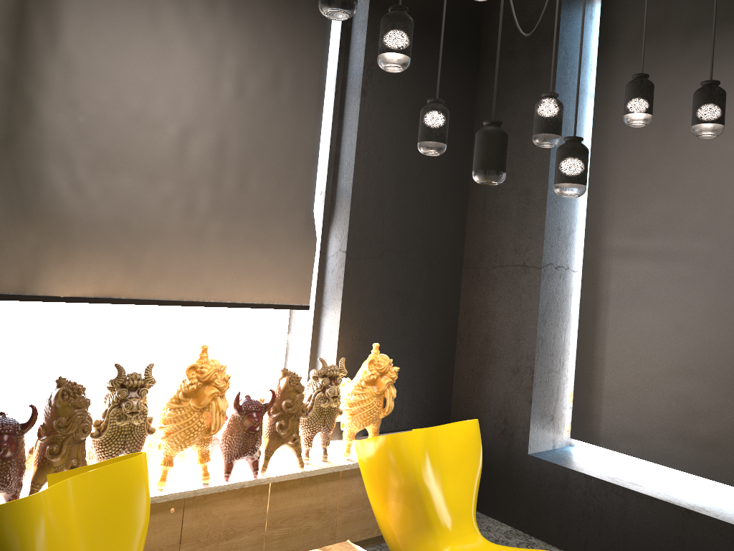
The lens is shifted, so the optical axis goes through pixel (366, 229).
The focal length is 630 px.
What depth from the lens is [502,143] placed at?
90.5 inches

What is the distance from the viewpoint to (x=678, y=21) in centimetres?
409

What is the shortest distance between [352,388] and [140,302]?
124 centimetres

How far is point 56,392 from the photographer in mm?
2502

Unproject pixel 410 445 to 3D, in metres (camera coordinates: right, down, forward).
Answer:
(0.20, 0.97, 2.85)

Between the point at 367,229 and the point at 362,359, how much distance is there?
836mm

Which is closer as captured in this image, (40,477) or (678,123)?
(40,477)

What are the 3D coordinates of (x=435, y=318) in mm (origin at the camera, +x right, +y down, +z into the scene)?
(488, 636, 4515)

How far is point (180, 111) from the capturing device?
351 cm

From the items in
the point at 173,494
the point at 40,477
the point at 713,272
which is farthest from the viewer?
the point at 713,272

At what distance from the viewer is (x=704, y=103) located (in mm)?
2604

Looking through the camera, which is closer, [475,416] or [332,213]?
[332,213]

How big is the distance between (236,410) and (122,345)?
0.98 metres

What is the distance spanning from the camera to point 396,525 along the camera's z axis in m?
2.89

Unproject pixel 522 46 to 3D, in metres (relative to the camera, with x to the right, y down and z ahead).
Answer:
(1.10, -1.30, 4.49)

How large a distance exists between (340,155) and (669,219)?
213 centimetres

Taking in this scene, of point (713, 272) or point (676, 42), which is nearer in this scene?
point (713, 272)

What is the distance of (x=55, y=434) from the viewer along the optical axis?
2514 mm

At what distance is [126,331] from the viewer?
3.61m

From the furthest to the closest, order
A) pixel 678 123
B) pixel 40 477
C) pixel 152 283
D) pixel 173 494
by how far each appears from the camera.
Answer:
1. pixel 678 123
2. pixel 152 283
3. pixel 173 494
4. pixel 40 477

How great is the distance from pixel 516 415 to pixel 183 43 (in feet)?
10.2

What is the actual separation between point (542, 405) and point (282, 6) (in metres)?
3.06

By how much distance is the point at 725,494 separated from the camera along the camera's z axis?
363cm
